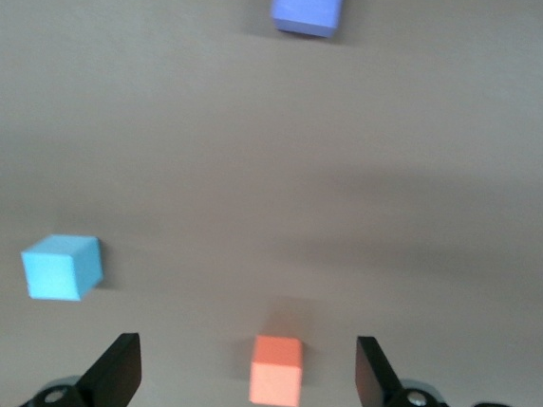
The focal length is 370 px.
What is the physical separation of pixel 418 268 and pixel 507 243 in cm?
11.4

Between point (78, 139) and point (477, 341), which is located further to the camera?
point (477, 341)

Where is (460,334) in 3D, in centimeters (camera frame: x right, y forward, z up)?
(26.0, 49.5, -18.0)

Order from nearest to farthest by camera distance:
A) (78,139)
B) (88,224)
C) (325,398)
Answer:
1. (78,139)
2. (88,224)
3. (325,398)

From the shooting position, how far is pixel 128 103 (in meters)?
0.43

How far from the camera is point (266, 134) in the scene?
43.5cm

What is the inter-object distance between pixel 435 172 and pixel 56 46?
46.3cm

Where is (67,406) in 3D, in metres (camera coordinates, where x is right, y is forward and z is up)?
(-0.057, 0.102, -0.057)

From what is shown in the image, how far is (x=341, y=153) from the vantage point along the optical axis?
43.7 cm

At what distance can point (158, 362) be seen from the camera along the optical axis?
0.54m

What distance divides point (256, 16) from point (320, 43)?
7.5cm

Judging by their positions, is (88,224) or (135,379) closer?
(135,379)

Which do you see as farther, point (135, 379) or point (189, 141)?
point (189, 141)

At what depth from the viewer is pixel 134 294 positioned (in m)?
0.51

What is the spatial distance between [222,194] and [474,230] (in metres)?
0.32

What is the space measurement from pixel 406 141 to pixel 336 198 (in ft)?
0.35

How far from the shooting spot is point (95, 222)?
0.48 m

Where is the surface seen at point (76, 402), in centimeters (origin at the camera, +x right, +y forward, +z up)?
(-5.7, 10.6, -5.8)

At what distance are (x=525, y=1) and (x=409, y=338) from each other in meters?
0.42

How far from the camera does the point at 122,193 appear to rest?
46.6cm

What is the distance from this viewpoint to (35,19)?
1.357ft

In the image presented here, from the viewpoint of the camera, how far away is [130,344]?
0.14 m

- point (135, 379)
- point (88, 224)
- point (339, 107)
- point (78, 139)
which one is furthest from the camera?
point (88, 224)
